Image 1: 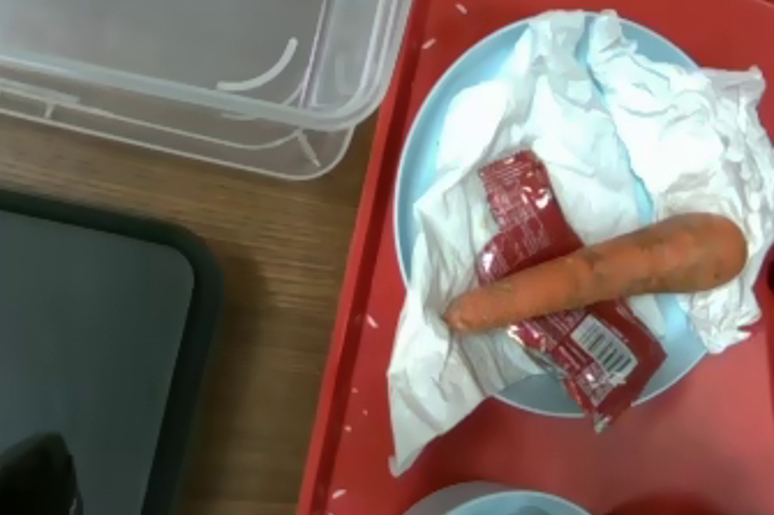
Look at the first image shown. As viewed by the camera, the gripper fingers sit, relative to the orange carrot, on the left.
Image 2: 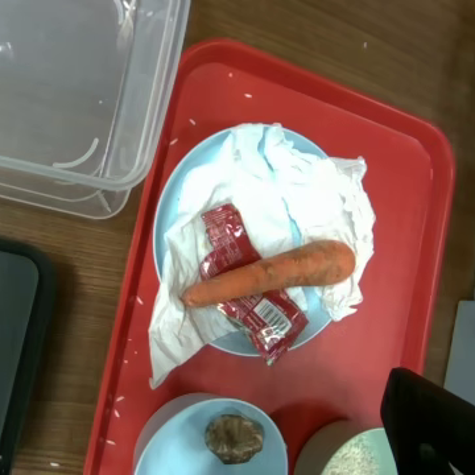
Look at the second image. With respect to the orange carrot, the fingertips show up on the left side of the frame.
